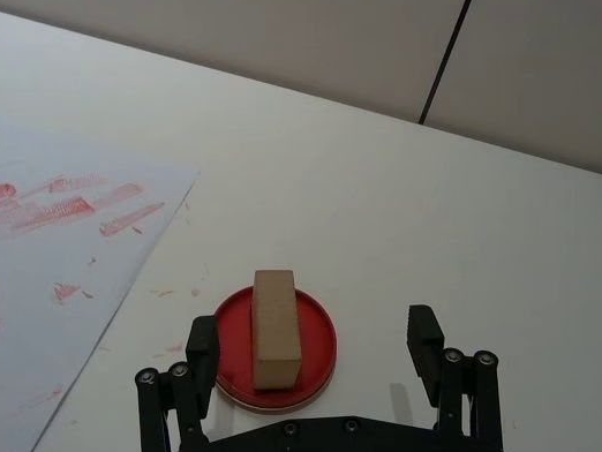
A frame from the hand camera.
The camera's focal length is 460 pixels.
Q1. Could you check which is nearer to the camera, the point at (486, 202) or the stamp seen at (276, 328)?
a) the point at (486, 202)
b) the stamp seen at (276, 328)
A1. b)

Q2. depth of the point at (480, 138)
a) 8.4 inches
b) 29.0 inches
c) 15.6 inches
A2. c)

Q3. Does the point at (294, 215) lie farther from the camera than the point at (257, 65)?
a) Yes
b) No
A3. b)

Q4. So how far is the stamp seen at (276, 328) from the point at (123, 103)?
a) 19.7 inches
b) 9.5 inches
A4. b)

